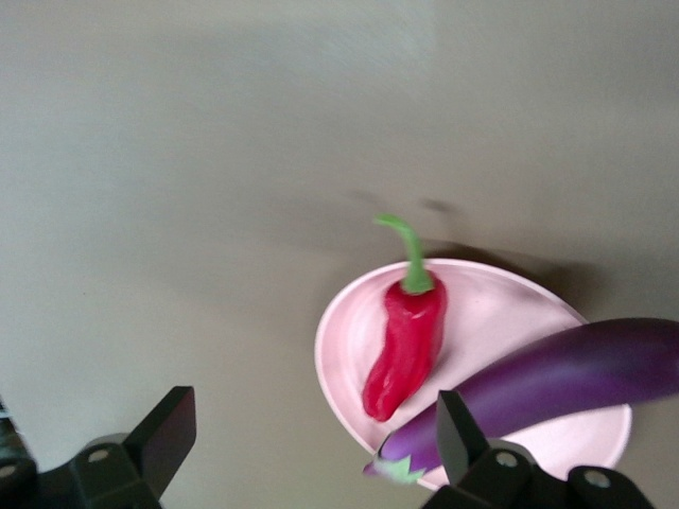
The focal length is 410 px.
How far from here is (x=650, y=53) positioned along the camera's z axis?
17.8 centimetres

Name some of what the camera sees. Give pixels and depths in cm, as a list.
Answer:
- red chili [408, 339]: 24.4 cm
- purple eggplant [552, 386]: 19.9 cm
- pink plate [509, 308]: 24.8 cm

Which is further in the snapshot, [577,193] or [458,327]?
[458,327]

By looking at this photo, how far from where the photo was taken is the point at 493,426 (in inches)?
9.03

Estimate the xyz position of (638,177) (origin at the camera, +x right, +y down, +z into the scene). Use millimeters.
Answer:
(144, -40, 199)

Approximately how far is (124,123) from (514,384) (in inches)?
13.29

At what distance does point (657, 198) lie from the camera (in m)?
0.199

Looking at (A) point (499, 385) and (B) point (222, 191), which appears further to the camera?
(B) point (222, 191)

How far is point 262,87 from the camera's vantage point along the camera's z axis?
0.264 meters

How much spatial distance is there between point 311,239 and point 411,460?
168 millimetres

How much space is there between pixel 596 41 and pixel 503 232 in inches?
3.99

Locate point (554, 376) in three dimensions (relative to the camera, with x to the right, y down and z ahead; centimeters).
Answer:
(10.3, 5.7, 19.8)

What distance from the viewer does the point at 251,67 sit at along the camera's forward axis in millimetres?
261

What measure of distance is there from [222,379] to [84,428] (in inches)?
15.20

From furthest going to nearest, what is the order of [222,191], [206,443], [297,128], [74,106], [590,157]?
[206,443], [74,106], [222,191], [297,128], [590,157]

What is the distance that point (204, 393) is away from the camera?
448 millimetres

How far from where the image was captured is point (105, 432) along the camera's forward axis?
61.1 cm

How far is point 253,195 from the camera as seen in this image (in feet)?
0.998
